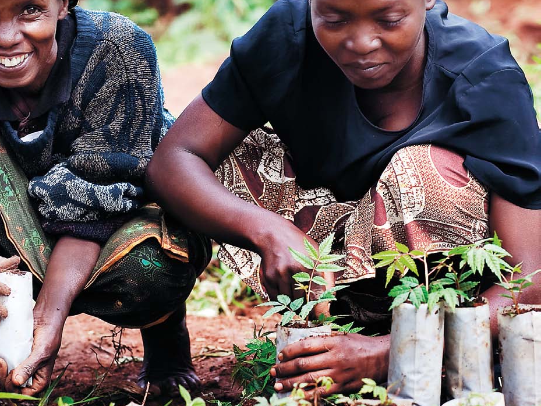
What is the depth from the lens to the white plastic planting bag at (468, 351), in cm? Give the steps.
Edge pixels: (462, 306), (468, 394)
Real span across the line of sight ≈ 21.5 cm
Span in the image = √((468 − 462)² + (394 − 306)²) = 88 px
Focal length ≈ 860 px
Distance = focal length × real span / span in the image = 860 × 21.5 / 88 = 210.1 cm
